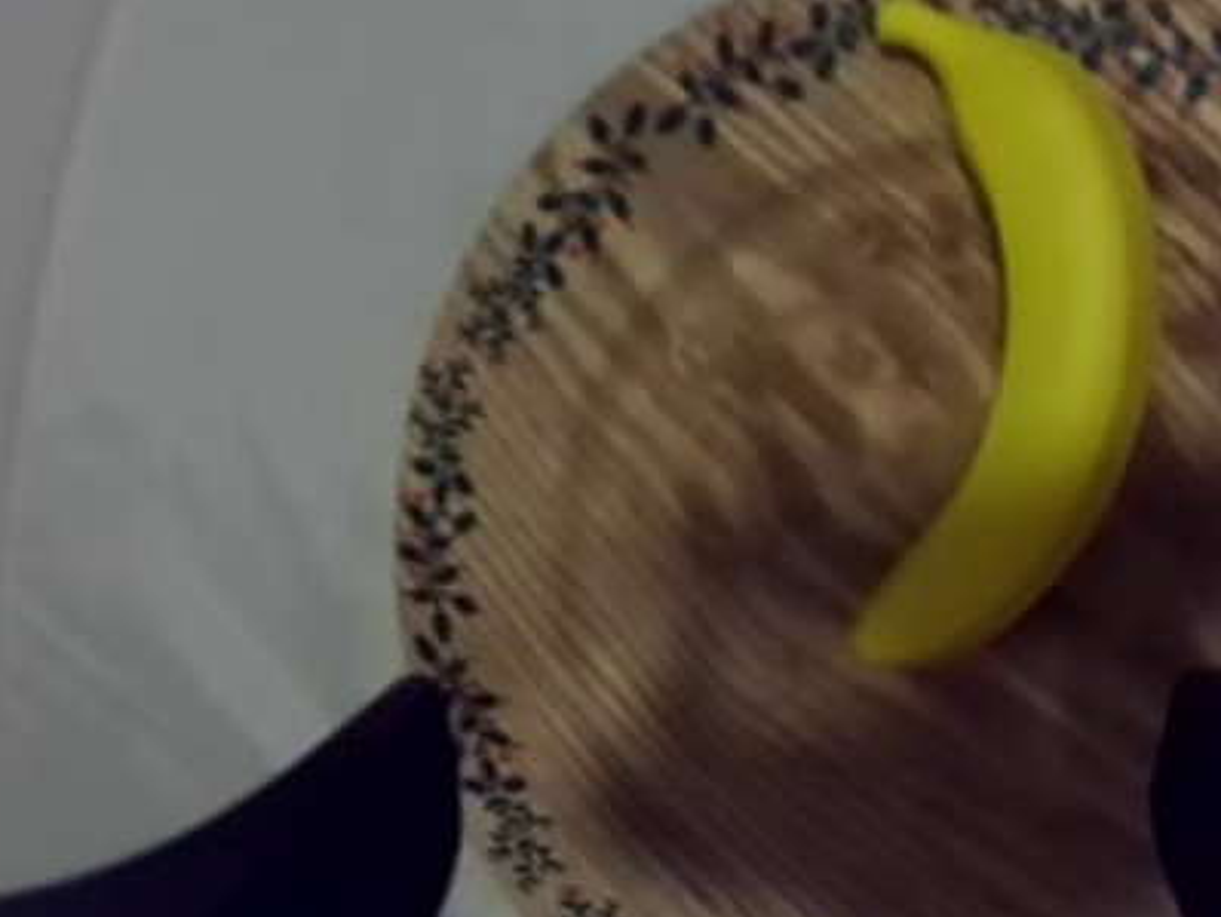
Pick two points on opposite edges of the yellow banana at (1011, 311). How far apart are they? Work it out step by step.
Actual size ~ 14.6 cm
Endpoints: (999, 632), (1023, 40)
Size in the image = sqrt((1023 - 999)**2 + (632 - 40)**2) = 592 px
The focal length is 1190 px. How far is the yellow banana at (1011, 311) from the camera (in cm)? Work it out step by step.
Distance from the camera = focal length * actual size / size in the image = 1190 * 14.6 / 592 = 29.3 cm
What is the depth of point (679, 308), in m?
0.325
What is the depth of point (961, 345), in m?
0.301
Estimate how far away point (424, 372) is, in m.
0.347
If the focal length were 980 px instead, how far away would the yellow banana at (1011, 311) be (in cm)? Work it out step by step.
Distance from the camera = focal length * actual size / size in the image = 980 * 14.6 / 592 = 24.2 cm
